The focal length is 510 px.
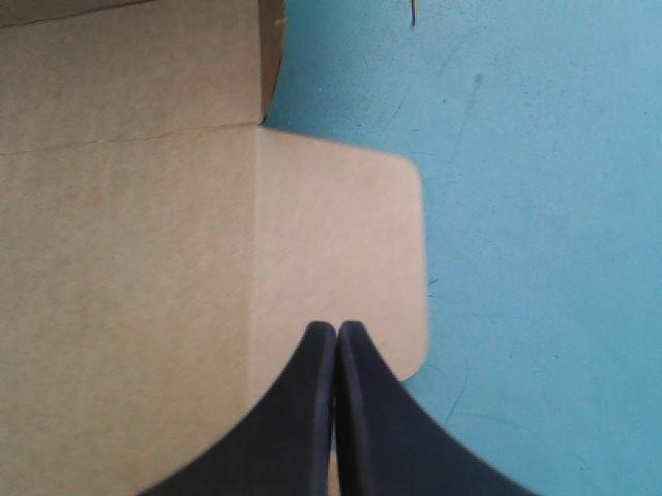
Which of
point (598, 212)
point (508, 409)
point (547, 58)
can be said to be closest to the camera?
point (508, 409)

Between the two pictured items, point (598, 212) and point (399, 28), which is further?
point (399, 28)

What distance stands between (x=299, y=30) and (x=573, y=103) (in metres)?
0.237

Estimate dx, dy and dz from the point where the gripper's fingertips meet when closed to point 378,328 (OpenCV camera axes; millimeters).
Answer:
(29, 34, 202)

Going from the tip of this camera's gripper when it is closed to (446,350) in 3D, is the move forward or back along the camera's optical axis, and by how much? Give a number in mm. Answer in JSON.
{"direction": "forward", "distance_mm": 207}

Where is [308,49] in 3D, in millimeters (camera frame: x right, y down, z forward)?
(-18, -151, 441)

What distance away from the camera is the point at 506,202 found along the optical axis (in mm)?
375

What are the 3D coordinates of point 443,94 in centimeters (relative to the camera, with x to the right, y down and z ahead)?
(9.3, -10.6, 41.9)

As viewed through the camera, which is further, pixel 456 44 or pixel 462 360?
pixel 456 44

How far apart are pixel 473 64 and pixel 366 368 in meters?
0.390

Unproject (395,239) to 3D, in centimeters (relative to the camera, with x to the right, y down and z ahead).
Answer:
(4.6, 1.1, 35.4)

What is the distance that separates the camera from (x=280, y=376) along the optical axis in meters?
0.092

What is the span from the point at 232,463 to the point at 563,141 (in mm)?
395

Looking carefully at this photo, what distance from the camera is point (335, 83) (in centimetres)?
42.6

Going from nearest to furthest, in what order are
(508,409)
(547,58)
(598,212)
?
(508,409) → (598,212) → (547,58)

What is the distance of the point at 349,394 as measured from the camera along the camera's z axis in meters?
0.088

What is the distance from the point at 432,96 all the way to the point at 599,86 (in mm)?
135

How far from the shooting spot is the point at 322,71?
1.413 ft

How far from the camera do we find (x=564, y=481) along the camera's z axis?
0.297 meters

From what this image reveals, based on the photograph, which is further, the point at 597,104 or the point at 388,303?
the point at 597,104

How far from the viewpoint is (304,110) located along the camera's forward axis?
414mm

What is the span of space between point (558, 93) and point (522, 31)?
7.0 centimetres

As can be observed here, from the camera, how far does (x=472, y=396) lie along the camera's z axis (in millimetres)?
317

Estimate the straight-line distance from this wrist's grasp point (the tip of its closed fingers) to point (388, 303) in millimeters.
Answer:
215

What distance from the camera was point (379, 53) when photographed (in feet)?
1.439

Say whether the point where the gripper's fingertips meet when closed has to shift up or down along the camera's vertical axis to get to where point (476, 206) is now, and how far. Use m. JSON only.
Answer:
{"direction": "up", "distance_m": 0.045}

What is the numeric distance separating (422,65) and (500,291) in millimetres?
202
